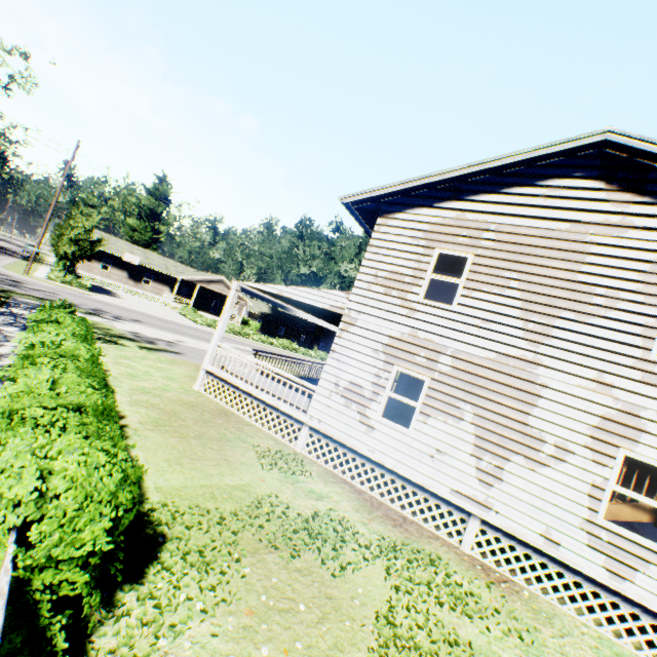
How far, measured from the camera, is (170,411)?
9.61 meters

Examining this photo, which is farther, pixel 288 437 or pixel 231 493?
pixel 288 437

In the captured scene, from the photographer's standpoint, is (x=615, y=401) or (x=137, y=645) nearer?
(x=137, y=645)

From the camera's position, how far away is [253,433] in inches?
401

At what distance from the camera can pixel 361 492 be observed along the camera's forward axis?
8797 mm

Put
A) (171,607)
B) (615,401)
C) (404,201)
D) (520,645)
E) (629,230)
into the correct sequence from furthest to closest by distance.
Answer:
(404,201)
(629,230)
(615,401)
(520,645)
(171,607)

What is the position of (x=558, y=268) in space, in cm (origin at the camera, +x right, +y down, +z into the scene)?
(550, -143, 784)

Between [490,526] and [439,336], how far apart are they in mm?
4575

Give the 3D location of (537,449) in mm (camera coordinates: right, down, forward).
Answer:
(4675, 2699, 7352)

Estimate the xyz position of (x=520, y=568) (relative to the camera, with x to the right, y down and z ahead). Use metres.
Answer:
(4.56, 5.68, 7.79)

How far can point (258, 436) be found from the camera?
10.1m

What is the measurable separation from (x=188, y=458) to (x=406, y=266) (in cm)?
753

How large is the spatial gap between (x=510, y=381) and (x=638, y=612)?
4.68 meters

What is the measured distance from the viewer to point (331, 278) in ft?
154

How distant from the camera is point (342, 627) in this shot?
4375mm

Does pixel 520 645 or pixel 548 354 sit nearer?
pixel 520 645

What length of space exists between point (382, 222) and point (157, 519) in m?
9.24

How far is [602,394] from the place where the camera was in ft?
23.0

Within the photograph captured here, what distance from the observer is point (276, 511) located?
648cm

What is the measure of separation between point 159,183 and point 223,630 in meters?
64.5

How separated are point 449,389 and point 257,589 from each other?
6.02 metres

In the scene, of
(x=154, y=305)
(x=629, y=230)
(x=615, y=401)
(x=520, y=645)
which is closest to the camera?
(x=520, y=645)

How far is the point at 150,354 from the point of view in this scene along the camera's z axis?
15.5 m
